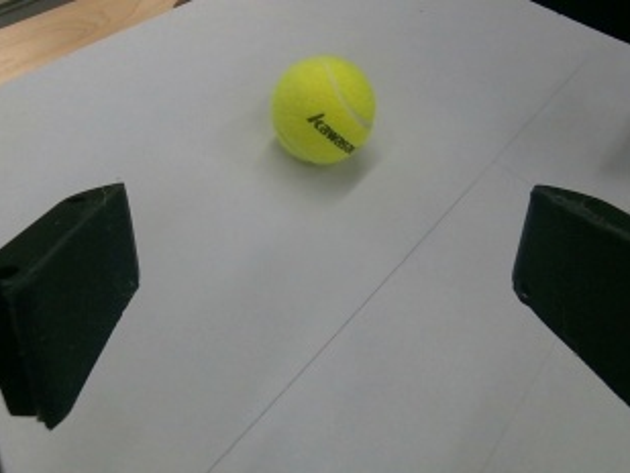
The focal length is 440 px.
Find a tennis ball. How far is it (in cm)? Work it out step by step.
Location: (323, 100)
Opposite edges: (323, 56), (323, 164)
Apparent size = 164 - 56 = 108 px
Real size: about 6.3 cm
Depth = focal length * real size / apparent size = 440 * 6.3 / 108 = 25.7 cm
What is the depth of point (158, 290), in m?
0.237
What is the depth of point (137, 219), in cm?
26.2
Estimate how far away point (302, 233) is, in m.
0.268
